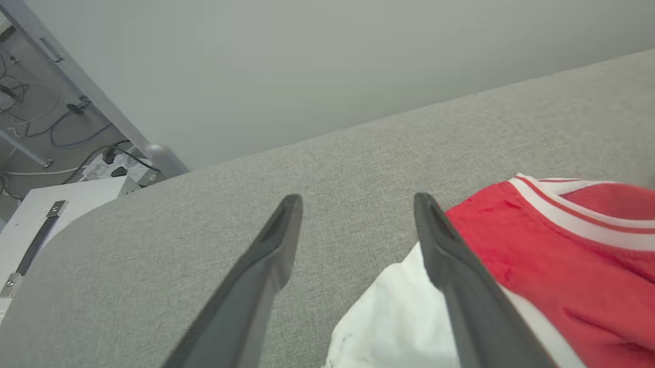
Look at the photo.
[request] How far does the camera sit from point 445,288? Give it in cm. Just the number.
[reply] 7.6
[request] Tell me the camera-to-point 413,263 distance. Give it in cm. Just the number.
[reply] 18.7
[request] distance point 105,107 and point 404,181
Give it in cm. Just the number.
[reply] 49.6
